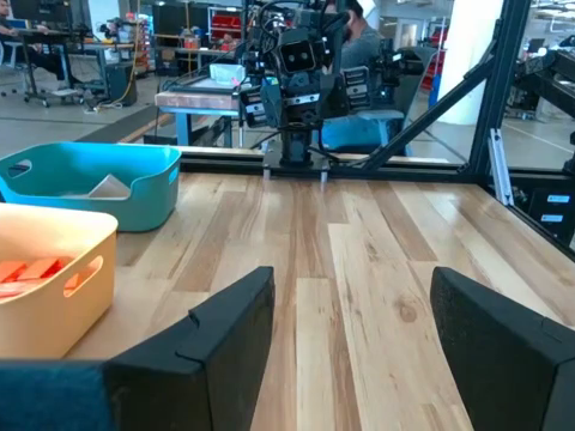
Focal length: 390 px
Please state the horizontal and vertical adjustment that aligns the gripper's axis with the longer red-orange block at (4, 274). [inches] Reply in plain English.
The sideways and vertical offset from the gripper's axis to the longer red-orange block at (4, 274) is 11.5 inches to the left and 4.1 inches down.
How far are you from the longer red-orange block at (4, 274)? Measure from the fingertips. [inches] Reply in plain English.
The gap from the gripper tips to the longer red-orange block at (4, 274) is around 14.6 inches.
